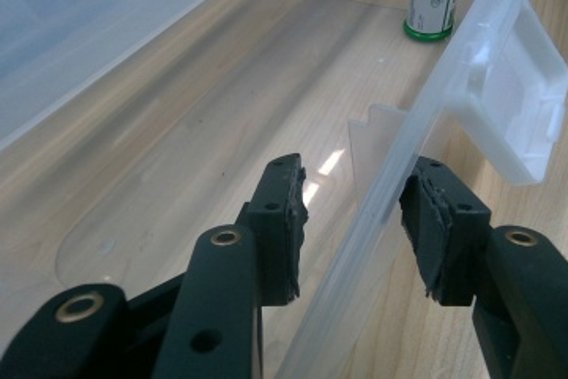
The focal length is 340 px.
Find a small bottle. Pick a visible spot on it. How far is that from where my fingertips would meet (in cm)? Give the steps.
Where the fingertips would meet: pixel (360, 195), depth ≈ 11.2 cm
Small bottle: pixel (428, 22), depth ≈ 25.5 cm
Ahead = object depth − fingertip depth = 25.5 − 11.2 = 14.3 cm
Right of the fingertips ≈ 6.4 cm
Down from the fingertips ≈ -12.7 cm
Straight-line distance = √(ahead² + right² + down²) = √(14.3² + 6.4² + (-12.7)²) = 20.2 cm
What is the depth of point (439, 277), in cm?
8.1
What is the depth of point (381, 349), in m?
0.151
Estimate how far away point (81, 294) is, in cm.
6.0
